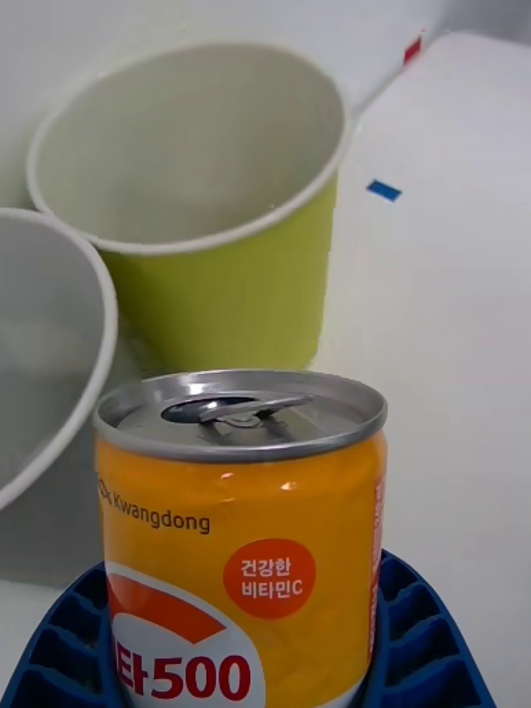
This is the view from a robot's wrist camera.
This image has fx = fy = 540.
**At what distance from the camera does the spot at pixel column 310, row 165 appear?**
0.402 meters

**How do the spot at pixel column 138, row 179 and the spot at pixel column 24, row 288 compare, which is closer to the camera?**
the spot at pixel column 24, row 288

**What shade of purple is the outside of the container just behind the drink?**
Green

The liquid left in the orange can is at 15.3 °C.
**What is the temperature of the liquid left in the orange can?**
The liquid left in the orange can is at 15.3 °C.

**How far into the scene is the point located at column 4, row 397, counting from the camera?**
0.431 meters

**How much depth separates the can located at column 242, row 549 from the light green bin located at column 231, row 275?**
0.241 meters

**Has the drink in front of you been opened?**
Yes, its top has been opened, with the tab still attached.

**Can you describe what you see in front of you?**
An orange Kwangdong can with Korean lettering stands close to me, between blue ribbed gripper fingers. Behind it are a yellow-green container and, to the left, a whitish-gray one, both wide-mouthed. They are on a white surface with small pieces of blue and red tape further back.

